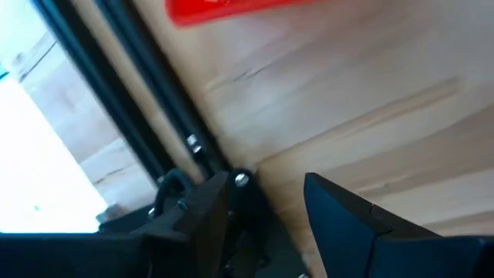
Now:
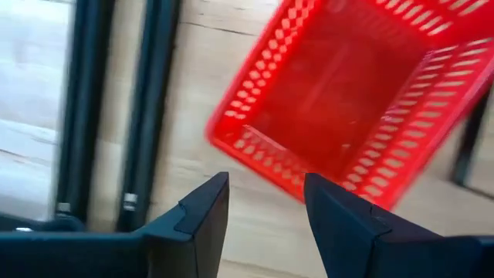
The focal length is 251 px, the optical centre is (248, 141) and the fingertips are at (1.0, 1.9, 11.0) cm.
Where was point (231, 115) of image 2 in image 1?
out of view
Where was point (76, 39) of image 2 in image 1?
[74, 58]
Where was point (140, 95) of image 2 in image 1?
[138, 59]
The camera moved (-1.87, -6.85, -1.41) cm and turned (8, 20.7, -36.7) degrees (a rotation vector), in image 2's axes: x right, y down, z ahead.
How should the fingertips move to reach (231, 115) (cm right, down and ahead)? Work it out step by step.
Same point in image 1: out of view, so can't triangulate
Depth ~ 15.9 cm
Right of the camera = (x - centre x) * depth / focal length = (231 - 248) * 15.9 / 251 = -1.1 cm
Down from the camera = (y - centre y) * depth / focal length = (115 - 141) * 15.9 / 251 = -1.6 cm
Offset = (right, down, depth) - fingertips = (-1.1, -1.6, 15.9) - (1.0, 1.9, 11.0) = (-2.1, -3.5, 4.9) cm
Between the fingers? no
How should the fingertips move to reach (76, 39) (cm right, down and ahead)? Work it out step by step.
Same point in image 1: (74, 58)
Lens distortion: small
Corrected for the turn = (74, 58) rotated by (-8, -20.7, 36.7) degrees = (30, -66)
Parallax in y = -66 - 39 = -105 px
Pixels from centre = -66 - 141 = -207 px
Depth = (focal length * move down - pixels from centre * move ahead) / parallax = (251 * (-6.85) - (-207) * (-1.41)) / (-105) = (-1719.35 - 291.87) / (-105) = -2011.22 / (-105) = 19.2 cm
Right of the camera ~ -13.5 cm
Down from the camera ~ -7.8 cm
Offset = (right, down, depth) - fingertips = (-13.5, -7.8, 19.2) - (1.0, 1.9, 11.0) = (-14.5, -9.7, 8.2) cm
Between the fingers? no
